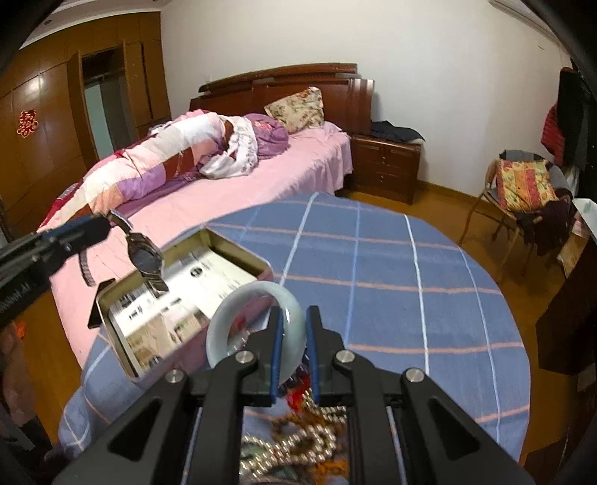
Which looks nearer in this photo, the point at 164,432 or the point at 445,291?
the point at 164,432

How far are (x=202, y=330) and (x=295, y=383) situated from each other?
0.321 feet

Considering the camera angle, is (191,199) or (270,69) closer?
(191,199)

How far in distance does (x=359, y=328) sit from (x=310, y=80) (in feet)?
6.389

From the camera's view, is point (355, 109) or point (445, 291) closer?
point (445, 291)

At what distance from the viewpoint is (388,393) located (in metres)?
0.059

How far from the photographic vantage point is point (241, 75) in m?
1.706

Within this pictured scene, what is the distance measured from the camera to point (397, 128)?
58.09 inches

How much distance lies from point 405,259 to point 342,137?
1.463 m

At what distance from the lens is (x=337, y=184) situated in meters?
1.374

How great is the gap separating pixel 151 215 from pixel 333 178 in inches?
39.82

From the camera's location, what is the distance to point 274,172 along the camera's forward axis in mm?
989

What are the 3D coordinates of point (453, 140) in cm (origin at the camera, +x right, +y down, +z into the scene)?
(135.5, -95.4, 137.3)

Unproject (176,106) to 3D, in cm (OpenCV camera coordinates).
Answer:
(-157.6, -204.5, 236.7)

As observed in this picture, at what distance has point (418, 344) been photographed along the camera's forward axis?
0.207 m

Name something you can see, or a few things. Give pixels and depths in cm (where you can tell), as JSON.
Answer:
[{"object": "jade bangle", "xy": [254, 299]}, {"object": "wristwatch", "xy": [144, 257], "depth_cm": 15.7}, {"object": "open metal tin", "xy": [258, 267]}, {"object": "round counter", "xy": [392, 269], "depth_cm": 29.1}]

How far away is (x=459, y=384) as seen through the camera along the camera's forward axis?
6.21 inches

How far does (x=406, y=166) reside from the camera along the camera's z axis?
1.401 metres
